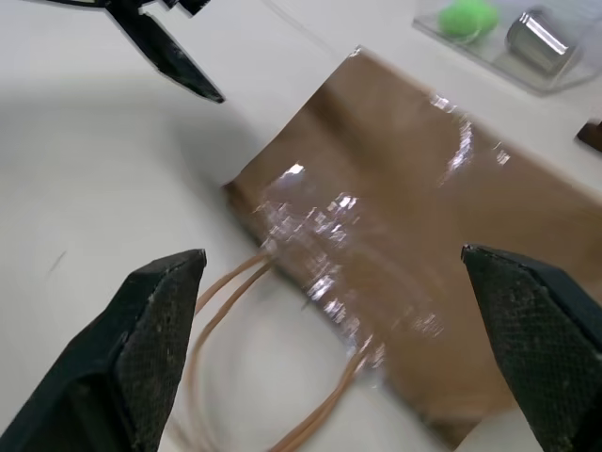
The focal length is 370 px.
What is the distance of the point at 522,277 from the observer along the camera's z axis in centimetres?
7.5

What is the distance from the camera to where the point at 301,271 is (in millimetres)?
217

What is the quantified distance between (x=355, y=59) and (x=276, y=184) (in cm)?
9.6

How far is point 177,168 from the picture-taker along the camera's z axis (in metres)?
0.279

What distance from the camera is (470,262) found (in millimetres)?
98

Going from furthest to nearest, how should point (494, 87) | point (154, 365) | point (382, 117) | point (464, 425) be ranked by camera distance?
point (494, 87) > point (382, 117) > point (464, 425) > point (154, 365)

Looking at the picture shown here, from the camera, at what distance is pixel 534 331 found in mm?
72

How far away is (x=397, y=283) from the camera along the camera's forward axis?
0.647 ft

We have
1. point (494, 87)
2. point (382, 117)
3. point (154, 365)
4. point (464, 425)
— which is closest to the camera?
point (154, 365)

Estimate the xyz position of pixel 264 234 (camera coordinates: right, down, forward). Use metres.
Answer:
(-0.018, 0.005, 0.225)

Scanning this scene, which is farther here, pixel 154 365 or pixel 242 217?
pixel 242 217

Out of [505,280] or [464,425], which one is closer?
[505,280]

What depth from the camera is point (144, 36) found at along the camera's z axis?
19.4cm

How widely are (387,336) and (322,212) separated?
0.079m

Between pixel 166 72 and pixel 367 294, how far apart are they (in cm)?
15.4

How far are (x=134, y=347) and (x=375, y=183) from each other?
17.9cm

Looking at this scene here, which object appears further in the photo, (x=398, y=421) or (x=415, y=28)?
(x=415, y=28)

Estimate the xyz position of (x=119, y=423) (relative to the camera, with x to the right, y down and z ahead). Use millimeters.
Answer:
(-29, 32, 61)

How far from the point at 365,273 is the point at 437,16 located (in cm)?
50.0

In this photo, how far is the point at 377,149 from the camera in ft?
0.722

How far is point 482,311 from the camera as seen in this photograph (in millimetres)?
93

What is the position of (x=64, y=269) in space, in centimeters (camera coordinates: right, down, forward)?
(-13.5, 2.5, 21.5)

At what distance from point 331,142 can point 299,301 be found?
10.0cm
